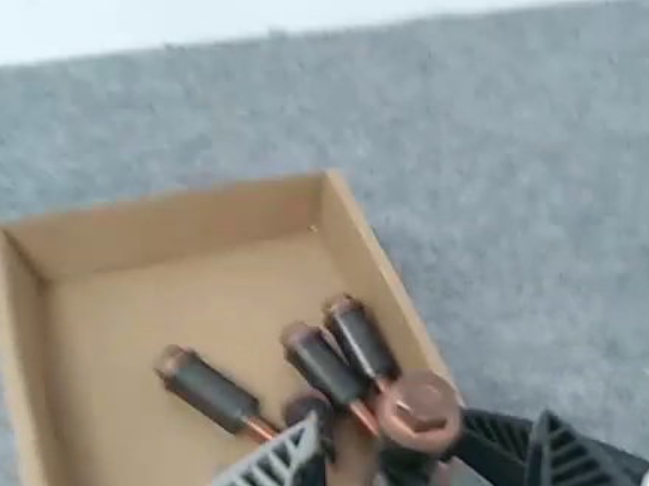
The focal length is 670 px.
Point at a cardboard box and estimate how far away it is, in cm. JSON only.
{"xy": [205, 270], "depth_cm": 31.4}
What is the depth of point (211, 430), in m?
0.274
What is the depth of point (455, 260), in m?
0.347
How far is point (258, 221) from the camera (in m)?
0.318
